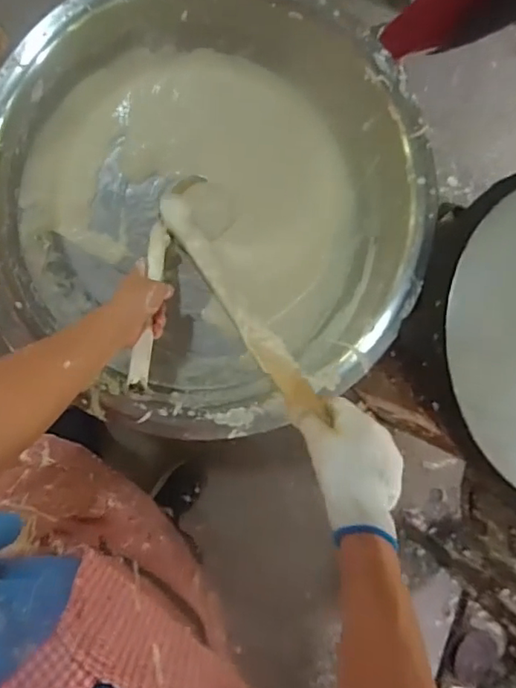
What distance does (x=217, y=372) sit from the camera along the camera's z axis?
0.772 metres

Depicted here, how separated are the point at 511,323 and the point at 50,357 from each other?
0.494 metres

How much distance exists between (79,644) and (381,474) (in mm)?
331

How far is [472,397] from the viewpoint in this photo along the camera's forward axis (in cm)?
64.4

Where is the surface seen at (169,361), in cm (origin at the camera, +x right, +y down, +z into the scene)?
(-13.1, 2.1, 79.2)

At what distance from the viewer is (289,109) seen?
75.7 cm

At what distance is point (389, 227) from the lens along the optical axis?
2.365 feet

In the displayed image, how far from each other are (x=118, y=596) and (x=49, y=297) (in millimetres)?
464

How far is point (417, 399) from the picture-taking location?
2.489 ft

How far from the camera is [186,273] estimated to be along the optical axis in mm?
794

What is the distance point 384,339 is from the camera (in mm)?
689

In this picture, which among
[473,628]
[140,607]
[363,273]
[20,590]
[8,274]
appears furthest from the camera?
[473,628]

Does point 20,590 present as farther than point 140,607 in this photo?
No

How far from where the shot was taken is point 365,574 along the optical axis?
49.7 cm

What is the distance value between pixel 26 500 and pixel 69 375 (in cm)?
20.9

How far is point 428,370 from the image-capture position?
65.8 centimetres

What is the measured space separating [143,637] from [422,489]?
4.438ft

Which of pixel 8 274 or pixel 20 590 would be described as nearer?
pixel 20 590

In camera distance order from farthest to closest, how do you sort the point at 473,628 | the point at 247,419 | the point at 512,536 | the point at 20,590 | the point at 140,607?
the point at 473,628, the point at 512,536, the point at 247,419, the point at 140,607, the point at 20,590

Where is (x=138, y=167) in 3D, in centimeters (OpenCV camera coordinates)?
(-17.7, -26.2, 75.4)

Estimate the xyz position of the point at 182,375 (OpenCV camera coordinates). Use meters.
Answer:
(-0.106, 0.039, 0.754)

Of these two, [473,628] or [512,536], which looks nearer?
[512,536]

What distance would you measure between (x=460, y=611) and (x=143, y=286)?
1286 mm
